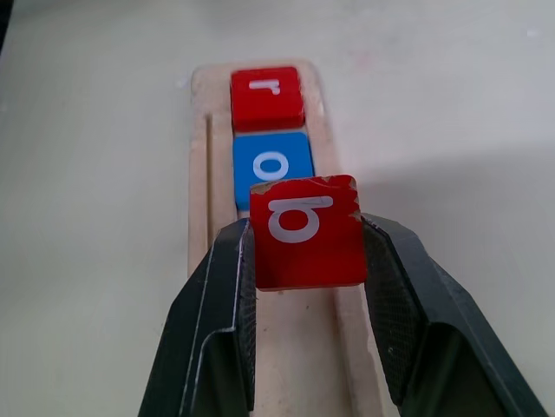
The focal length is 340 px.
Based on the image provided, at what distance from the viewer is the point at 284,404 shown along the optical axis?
0.102 m

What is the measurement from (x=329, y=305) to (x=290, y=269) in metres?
0.031

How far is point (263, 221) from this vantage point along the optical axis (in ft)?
0.320

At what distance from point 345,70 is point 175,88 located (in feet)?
0.265

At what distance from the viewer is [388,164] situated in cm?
14.0

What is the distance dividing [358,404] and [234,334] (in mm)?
63

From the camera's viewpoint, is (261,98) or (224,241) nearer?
(224,241)

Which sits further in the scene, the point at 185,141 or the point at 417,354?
the point at 185,141

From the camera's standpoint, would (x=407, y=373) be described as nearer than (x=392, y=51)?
Yes

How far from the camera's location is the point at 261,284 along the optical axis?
92 mm

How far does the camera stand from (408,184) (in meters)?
0.136

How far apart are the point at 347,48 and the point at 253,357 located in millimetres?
153

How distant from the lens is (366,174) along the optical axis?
0.454ft

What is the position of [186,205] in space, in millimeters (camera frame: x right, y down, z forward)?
(-34, -1, 134)

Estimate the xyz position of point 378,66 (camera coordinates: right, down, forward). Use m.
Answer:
(0.050, -0.068, 0.164)

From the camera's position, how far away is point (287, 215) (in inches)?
3.82

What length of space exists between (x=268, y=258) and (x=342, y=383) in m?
0.046

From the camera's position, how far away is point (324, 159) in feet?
0.453

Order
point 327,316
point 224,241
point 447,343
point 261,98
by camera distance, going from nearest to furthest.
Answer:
point 447,343, point 224,241, point 327,316, point 261,98

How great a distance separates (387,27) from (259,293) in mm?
151

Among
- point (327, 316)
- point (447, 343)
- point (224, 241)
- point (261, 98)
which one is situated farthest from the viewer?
point (261, 98)

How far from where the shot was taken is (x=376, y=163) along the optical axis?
5.53 inches

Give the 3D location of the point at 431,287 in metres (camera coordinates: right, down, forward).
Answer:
(0.029, 0.015, 0.064)
